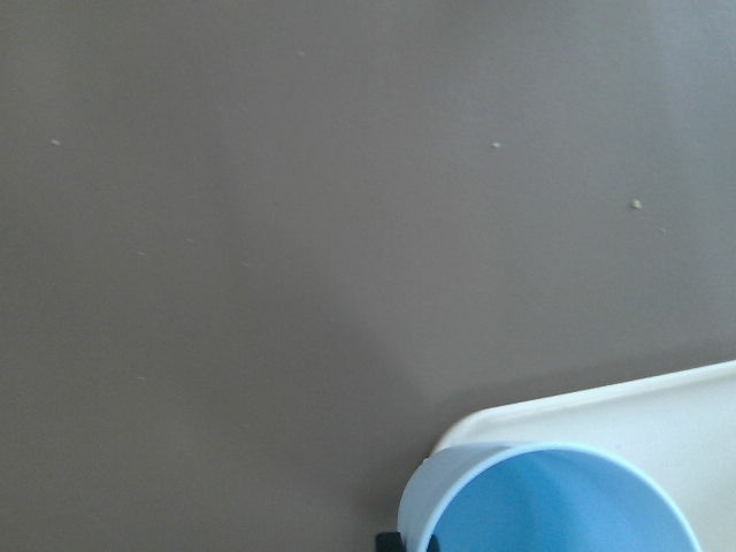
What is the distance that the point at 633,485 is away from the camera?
7.20 inches

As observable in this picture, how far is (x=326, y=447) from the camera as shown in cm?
21.5

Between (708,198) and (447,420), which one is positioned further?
(708,198)

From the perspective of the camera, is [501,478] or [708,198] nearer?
[501,478]

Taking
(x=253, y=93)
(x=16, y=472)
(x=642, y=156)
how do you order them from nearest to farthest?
1. (x=16, y=472)
2. (x=253, y=93)
3. (x=642, y=156)

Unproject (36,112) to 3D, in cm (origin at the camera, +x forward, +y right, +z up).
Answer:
(22.3, -13.9, 7.0)

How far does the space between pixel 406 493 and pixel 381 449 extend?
20mm

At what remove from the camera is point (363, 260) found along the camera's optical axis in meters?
0.231

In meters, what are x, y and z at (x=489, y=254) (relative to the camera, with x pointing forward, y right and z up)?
(0.240, 0.054, 0.011)

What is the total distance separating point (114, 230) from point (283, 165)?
2.94 inches

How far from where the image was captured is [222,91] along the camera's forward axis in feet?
0.772

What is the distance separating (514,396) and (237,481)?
0.392 ft

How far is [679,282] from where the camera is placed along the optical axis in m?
0.252

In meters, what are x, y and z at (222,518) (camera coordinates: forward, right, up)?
(0.206, -0.056, -0.092)

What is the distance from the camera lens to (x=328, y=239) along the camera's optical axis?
231 millimetres

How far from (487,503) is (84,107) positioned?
0.763ft

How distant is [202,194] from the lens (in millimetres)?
226

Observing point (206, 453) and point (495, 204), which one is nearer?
point (206, 453)

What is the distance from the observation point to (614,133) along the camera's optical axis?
0.261m

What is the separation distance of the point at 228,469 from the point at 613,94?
0.248 meters

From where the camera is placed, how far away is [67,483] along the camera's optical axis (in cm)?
20.1

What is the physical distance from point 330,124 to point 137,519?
0.179 m

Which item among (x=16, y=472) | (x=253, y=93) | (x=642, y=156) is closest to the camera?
(x=16, y=472)
